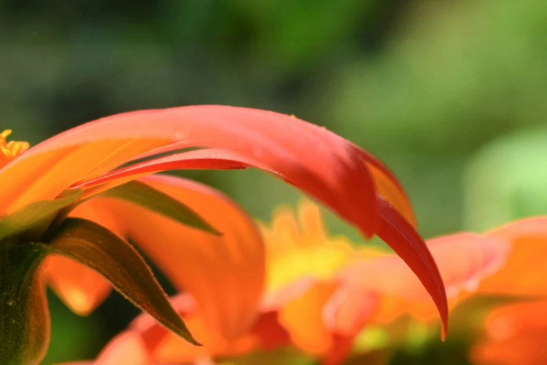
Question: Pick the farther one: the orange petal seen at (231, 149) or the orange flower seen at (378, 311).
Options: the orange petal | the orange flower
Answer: the orange flower

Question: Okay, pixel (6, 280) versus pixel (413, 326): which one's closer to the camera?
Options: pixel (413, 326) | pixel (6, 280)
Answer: pixel (6, 280)

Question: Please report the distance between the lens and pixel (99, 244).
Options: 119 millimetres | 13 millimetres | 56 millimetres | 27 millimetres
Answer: 119 millimetres

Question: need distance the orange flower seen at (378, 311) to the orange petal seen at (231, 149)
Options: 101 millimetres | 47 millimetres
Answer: 47 millimetres

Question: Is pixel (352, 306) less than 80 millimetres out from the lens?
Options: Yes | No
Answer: No

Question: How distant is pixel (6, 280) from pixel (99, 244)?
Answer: 7 millimetres

